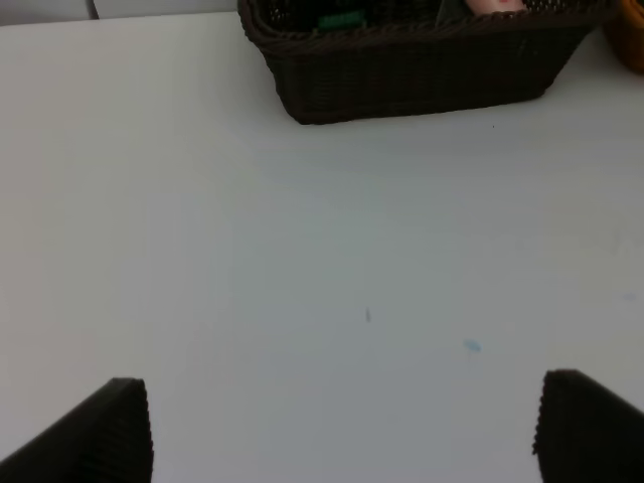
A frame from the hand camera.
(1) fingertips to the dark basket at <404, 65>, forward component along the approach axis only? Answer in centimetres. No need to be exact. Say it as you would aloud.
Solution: forty centimetres
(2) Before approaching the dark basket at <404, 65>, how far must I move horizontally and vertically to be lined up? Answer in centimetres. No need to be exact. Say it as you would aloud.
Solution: six centimetres to the right, then two centimetres up
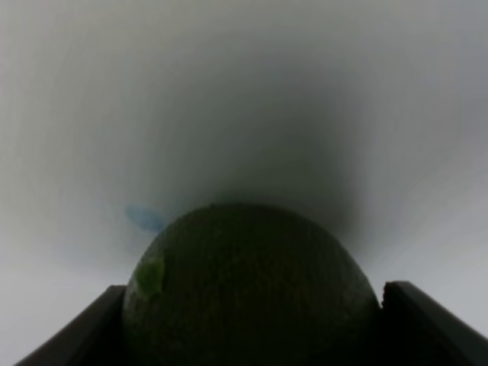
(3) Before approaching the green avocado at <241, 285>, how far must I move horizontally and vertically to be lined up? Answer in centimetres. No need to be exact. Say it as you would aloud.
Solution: zero centimetres to the left, then two centimetres up
